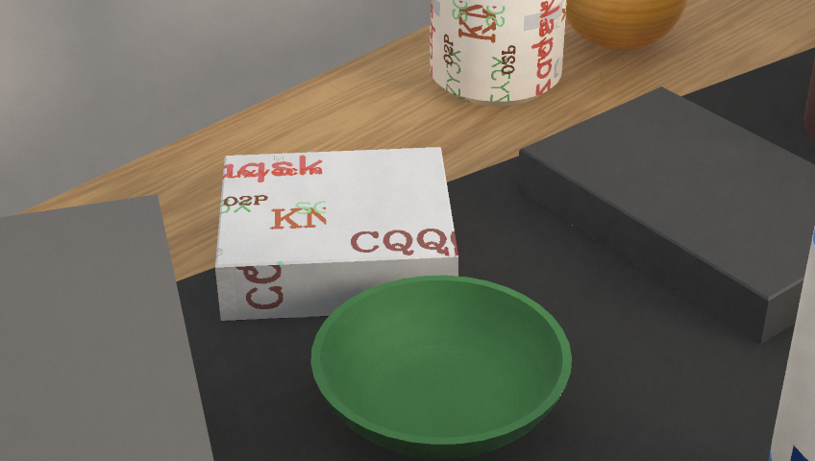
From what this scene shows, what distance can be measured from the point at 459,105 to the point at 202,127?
0.291 meters

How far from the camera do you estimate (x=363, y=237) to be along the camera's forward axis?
506 millimetres

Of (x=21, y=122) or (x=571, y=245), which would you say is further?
(x=21, y=122)

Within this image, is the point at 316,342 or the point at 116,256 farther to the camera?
the point at 316,342

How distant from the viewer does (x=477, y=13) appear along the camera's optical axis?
1.997 feet

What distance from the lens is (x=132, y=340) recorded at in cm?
35.8

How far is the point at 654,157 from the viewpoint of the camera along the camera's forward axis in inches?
22.04

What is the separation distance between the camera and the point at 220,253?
1.637 feet

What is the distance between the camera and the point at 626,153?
56.2 cm

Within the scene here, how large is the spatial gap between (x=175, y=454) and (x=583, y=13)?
1.306ft

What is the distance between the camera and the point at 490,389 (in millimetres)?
470

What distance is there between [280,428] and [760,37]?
1.193 ft

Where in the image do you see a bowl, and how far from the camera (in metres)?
(441,365), 0.480 metres

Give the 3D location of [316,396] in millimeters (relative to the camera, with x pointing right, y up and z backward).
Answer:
(-32, -58, -474)

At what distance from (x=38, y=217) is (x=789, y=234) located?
0.904 feet

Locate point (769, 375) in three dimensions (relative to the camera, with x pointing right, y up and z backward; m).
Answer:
(0.128, -0.051, -0.481)

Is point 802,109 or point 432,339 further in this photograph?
point 802,109

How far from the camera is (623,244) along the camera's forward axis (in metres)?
0.535
